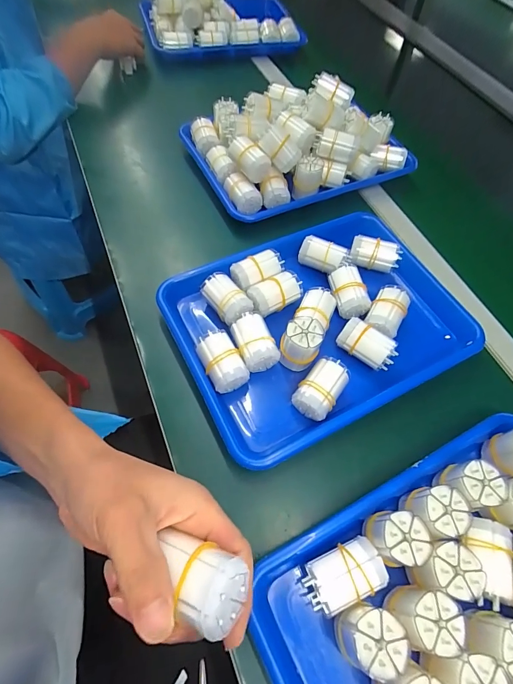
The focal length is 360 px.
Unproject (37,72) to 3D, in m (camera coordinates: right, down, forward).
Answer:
(-0.356, -0.438, 0.587)

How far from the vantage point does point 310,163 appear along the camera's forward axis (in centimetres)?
50.7

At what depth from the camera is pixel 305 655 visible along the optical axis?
0.288 m

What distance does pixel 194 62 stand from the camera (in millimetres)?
750

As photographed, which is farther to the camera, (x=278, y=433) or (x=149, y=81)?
(x=149, y=81)

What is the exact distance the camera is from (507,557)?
0.979ft

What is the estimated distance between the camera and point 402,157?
0.574 meters

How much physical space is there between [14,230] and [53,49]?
420 millimetres

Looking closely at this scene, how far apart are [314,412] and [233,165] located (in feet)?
1.213

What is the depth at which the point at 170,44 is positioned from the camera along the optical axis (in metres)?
0.737

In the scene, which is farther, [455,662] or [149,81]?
[149,81]

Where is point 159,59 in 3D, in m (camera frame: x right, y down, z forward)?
(-0.210, -0.611, 0.781)

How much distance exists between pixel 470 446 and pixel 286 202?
1.266ft

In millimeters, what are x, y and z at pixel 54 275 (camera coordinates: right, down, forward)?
(-566, -187, 1012)

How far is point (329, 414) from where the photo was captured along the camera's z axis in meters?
0.377

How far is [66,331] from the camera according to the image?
48.37 inches

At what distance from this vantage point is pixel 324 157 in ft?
1.779

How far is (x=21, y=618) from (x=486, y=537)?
40.0 centimetres

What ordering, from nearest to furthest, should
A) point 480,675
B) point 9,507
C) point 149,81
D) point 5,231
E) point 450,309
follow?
point 480,675
point 9,507
point 450,309
point 149,81
point 5,231

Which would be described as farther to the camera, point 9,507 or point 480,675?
point 9,507

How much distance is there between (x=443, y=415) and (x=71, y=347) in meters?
1.222

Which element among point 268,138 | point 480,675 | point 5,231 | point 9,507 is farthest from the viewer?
point 5,231

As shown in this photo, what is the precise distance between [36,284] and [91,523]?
41.41 inches
